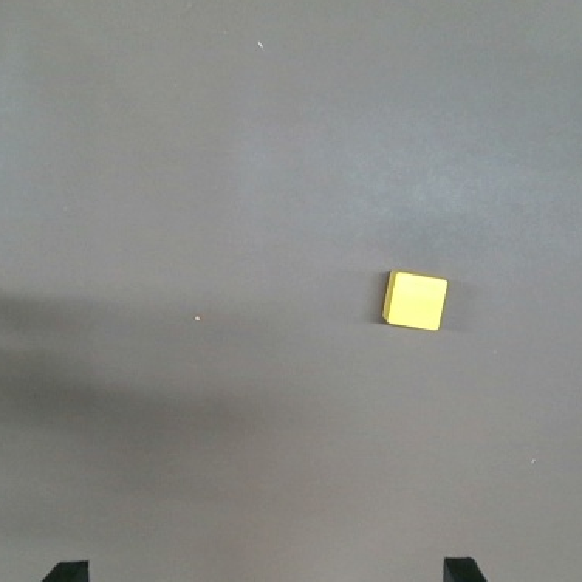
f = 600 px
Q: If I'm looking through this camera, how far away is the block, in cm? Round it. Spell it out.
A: Fifty-seven centimetres.
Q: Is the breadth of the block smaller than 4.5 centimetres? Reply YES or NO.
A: NO.
